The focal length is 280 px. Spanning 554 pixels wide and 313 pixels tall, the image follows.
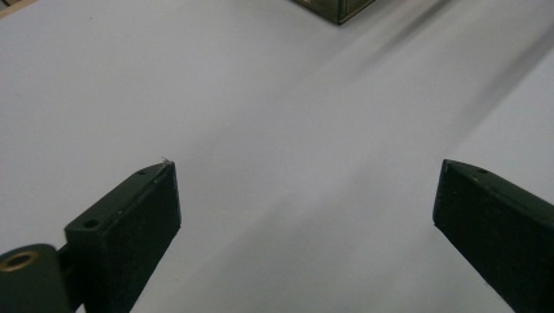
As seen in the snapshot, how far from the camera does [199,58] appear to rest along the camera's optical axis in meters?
0.206

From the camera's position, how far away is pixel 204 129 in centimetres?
17.4

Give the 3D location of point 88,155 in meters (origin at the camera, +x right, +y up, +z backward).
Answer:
(-0.119, 0.001, -0.177)

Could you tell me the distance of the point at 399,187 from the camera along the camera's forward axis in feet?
0.459

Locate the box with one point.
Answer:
(336, 8)

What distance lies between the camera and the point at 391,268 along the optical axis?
123mm

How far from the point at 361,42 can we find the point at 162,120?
0.142 meters

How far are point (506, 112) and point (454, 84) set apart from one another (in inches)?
1.20

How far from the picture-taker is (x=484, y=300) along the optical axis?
113 millimetres

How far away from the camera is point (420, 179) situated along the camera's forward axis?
0.140m

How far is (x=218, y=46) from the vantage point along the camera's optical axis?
210 millimetres

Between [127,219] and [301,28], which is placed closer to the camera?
[127,219]

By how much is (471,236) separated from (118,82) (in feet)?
0.745

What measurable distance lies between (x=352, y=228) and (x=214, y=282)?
0.068 m

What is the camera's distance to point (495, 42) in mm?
175

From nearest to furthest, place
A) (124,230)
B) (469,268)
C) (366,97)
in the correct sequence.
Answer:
(124,230) < (469,268) < (366,97)

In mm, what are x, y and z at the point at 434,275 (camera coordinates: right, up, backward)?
(66, -50, -119)

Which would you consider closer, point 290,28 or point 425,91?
point 425,91
